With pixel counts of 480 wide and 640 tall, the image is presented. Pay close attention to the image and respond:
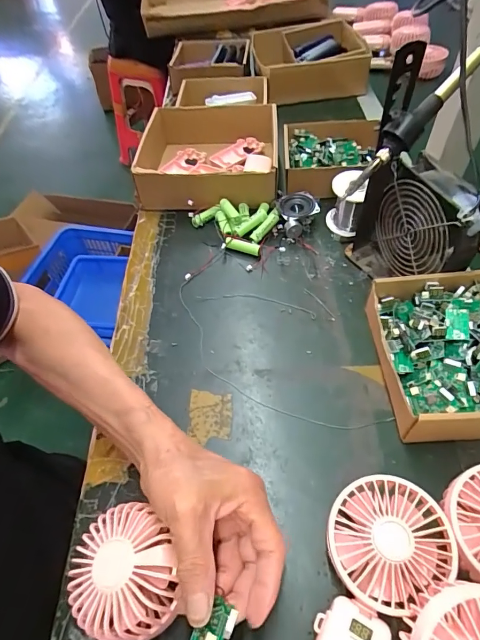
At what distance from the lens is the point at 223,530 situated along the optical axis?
0.284 m

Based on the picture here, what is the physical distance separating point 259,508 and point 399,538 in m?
0.108

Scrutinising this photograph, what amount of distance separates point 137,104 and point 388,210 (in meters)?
1.701

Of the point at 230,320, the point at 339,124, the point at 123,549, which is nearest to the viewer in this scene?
the point at 123,549

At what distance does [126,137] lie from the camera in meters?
1.703

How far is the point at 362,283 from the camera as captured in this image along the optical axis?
0.482 meters

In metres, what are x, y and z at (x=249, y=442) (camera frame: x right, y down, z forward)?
(0.009, 0.118, 0.376)

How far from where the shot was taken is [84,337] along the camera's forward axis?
1.186 feet

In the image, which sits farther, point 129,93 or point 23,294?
point 129,93

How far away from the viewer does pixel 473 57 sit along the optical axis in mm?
357

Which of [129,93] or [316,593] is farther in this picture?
[129,93]

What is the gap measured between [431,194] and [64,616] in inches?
19.43

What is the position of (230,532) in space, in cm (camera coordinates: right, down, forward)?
(-0.7, 15.5, 28.4)

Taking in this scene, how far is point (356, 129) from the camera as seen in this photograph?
0.615 metres

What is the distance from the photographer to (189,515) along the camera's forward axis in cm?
24.9

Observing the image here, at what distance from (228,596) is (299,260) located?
37.3 centimetres

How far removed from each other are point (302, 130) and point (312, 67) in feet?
0.443

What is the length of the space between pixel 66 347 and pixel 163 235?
263 millimetres

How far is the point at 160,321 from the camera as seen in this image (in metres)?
0.471

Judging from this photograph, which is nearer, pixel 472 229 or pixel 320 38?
pixel 472 229

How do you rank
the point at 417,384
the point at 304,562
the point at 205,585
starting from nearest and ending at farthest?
the point at 205,585 → the point at 304,562 → the point at 417,384

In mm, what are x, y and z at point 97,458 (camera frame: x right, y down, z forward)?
(-137, 133, 375)

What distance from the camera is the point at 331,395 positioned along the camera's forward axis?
0.399m
